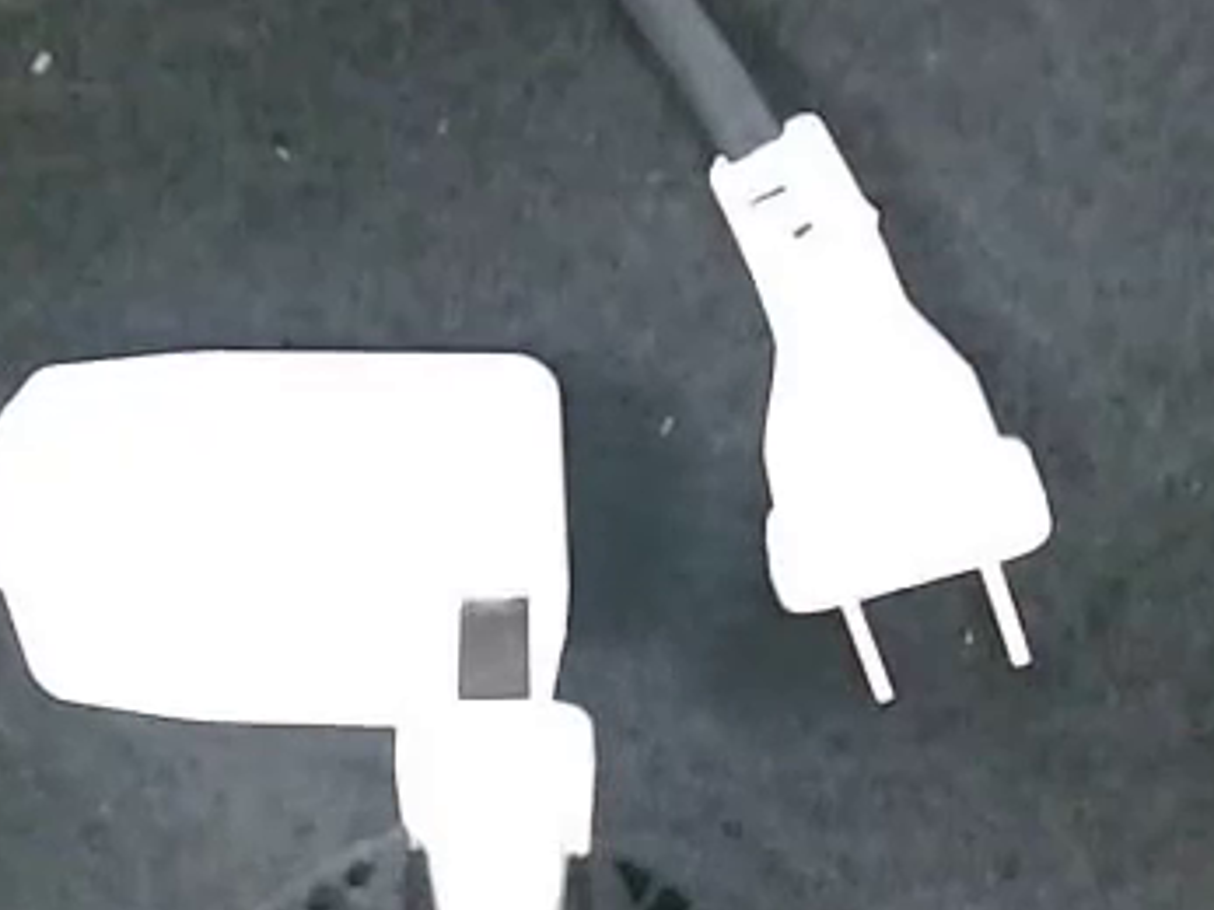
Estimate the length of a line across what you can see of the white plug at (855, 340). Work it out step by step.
Actual size: about 3.9 cm
Opposite edges: (795, 122), (922, 584)
Size in pixels = sqrt((922 - 795)^2 + (584 - 122)^2) = 479 px
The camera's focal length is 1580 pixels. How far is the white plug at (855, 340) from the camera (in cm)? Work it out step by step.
Distance from the camera = focal length * actual size / size in pixels = 1580 * 3.9 / 479 = 12.9 cm
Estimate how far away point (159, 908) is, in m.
0.19
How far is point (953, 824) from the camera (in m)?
0.17
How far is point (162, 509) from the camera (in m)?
0.13
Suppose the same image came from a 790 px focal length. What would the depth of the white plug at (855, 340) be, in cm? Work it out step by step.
Distance from the camera = focal length * actual size / size in pixels = 790 * 3.9 / 479 = 6.4 cm
